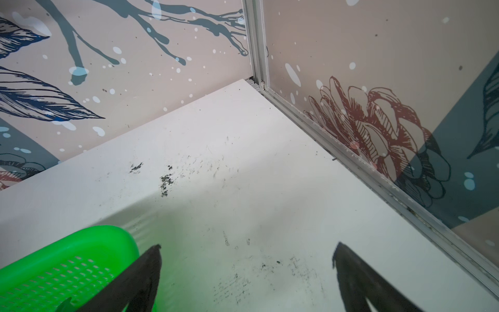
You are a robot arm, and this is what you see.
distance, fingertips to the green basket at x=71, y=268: 22.4 cm
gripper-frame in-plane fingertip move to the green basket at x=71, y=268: left 19.1 cm; down 10.2 cm
